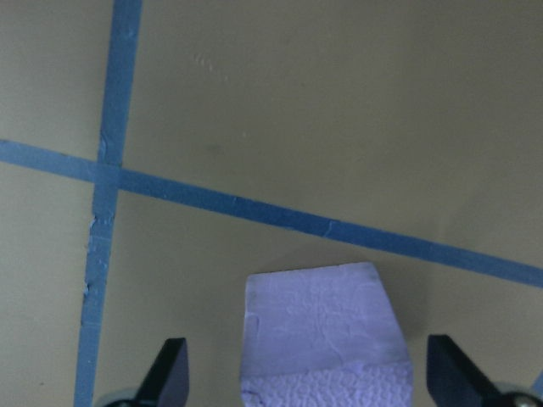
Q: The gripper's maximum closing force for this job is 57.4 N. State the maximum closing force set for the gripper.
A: The maximum closing force is 57.4 N.
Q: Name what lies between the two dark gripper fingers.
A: The pale purple block
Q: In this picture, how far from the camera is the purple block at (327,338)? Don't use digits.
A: One hundred thirty-seven millimetres.
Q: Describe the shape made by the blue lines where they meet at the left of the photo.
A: The blue lines form a cross.
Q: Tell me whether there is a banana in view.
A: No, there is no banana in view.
